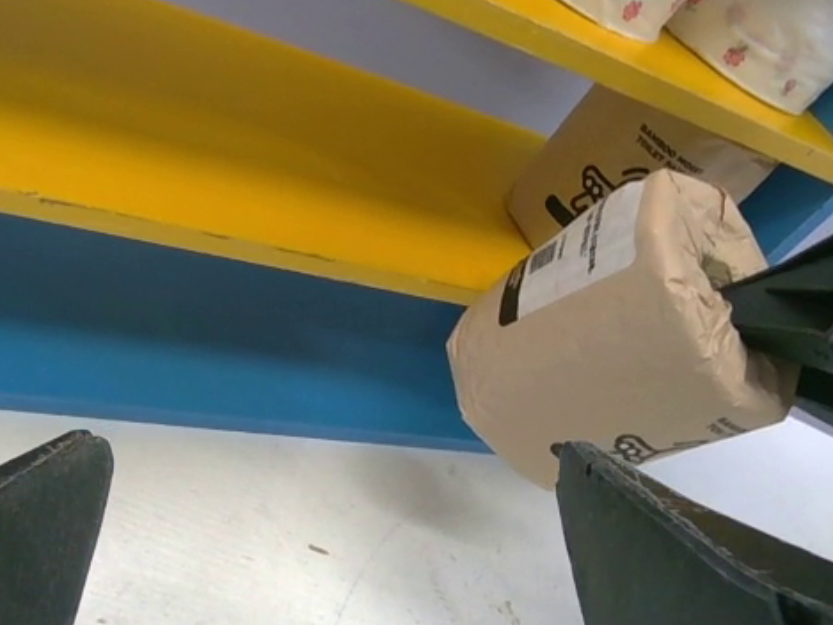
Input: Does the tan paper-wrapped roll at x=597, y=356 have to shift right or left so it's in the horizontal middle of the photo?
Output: Left
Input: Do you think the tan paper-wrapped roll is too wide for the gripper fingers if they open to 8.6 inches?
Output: No
